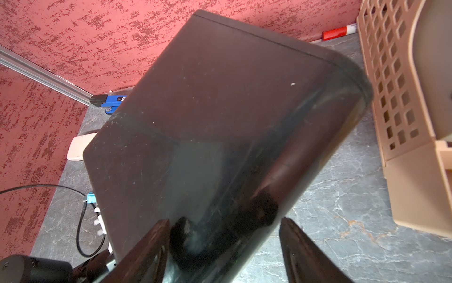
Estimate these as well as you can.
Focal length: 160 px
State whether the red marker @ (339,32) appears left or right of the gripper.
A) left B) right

B

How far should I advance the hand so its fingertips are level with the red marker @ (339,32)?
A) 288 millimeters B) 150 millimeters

A

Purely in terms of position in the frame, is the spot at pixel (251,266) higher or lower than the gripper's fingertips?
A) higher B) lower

B

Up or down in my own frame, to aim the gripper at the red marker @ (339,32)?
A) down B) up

B

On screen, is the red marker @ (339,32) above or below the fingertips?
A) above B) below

A

